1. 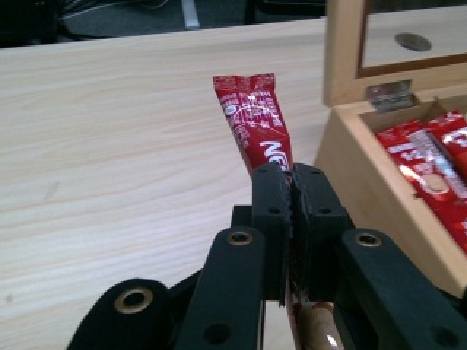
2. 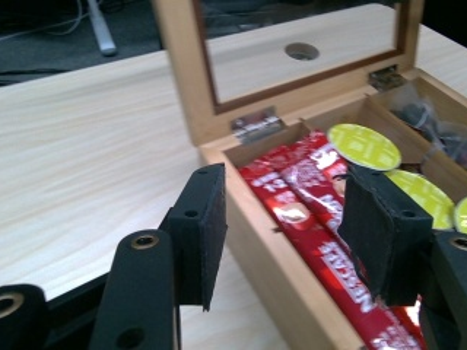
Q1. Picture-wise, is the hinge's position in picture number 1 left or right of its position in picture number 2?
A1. right

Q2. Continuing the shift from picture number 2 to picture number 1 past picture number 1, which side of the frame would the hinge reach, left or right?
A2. right

